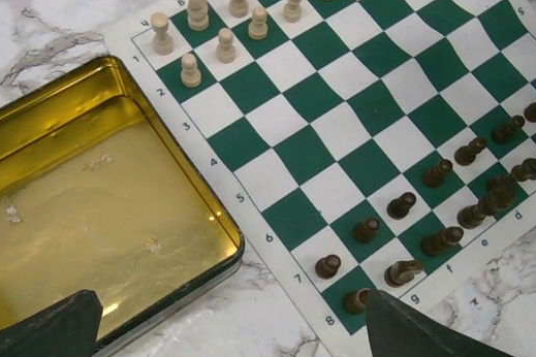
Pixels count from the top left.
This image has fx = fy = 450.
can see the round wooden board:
no
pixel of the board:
<327, 125>
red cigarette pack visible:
no
